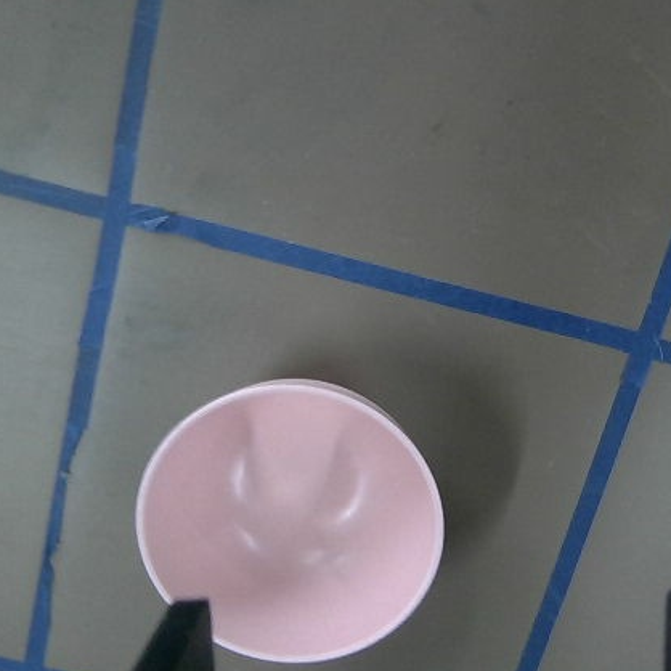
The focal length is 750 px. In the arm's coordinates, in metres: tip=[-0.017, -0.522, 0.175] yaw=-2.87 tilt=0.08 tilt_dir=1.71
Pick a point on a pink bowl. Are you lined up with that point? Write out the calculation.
Pink bowl: at (288, 501)
Spot straight below the gripper: (412, 401)
Gap right in the picture ≈ -0.058 m
Gap up in the picture ≈ -0.046 m
Picture right, in the arm's axes = (cos(yaw), sin(yaw)) = (cos(-2.87), sin(-2.87)) = (-0.963, -0.268)
Picture up, in the arm's axes = (-sin(yaw), cos(yaw)) = (0.268, -0.963)
Move = gap right * picture right + gap up * picture up = -0.058 * (-0.963, -0.268) + (-0.046) * (0.268, -0.963) = (0.044, 0.060) m
Target = tip + move = (-0.017, -0.522) + (0.044, 0.060) = (0.027, -0.462) m
Distance to move = sqrt(0.044^2 + 0.060^2) = 0.074 m
Lined up (within 0.02 m)? 0.074 >= 0.02, so no
